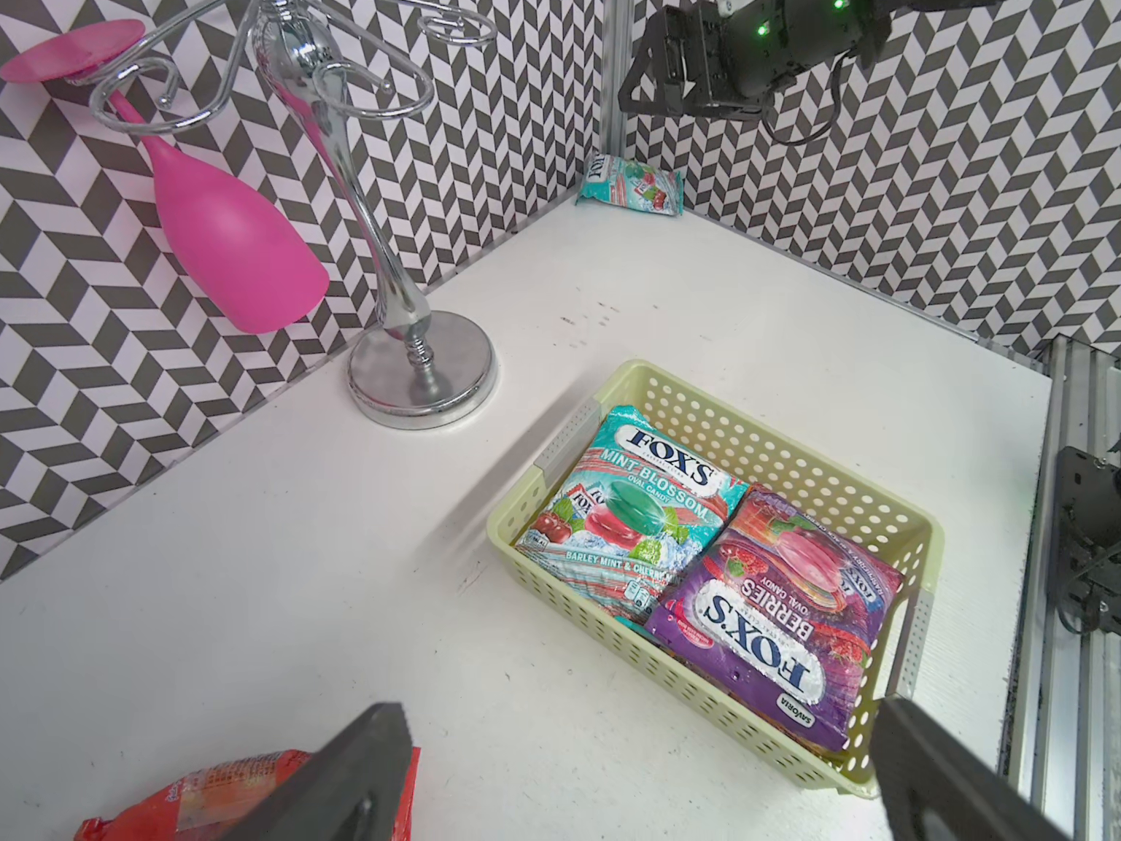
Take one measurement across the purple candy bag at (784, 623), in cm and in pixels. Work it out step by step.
True size ≈ 13.7 cm
Edges: (738, 696), (840, 538)
Size in the image = √((840 − 738)² + (696 − 538)²) = 188 px
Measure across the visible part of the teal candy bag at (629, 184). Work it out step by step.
True size ≈ 14.3 cm
Edges: (586, 175), (682, 196)
Size in the image = √((682 − 586)² + (196 − 175)²) = 98 px
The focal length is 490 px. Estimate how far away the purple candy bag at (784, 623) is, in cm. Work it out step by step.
Depth = focal length × true size / size in the image = 490 × 13.7 / 188 = 35.7 cm
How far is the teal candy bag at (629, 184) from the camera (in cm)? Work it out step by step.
Depth = focal length × true size / size in the image = 490 × 14.3 / 98 = 71.5 cm
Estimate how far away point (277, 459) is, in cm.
45.5
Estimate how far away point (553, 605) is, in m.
0.387
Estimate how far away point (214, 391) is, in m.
0.455
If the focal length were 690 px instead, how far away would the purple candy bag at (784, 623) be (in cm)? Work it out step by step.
Depth = focal length × true size / size in the image = 690 × 13.7 / 188 = 50.3 cm
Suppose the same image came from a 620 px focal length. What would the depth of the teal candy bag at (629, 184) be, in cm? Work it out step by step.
Depth = focal length × true size / size in the image = 620 × 14.3 / 98 = 90.5 cm
